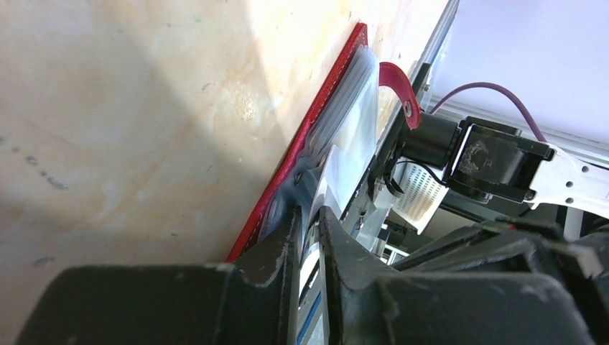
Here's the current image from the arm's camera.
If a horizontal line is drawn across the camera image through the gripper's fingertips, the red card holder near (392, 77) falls above it.
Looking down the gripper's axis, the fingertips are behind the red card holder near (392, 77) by 80 mm.
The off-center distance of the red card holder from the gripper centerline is 49 mm right.
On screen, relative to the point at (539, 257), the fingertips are higher.
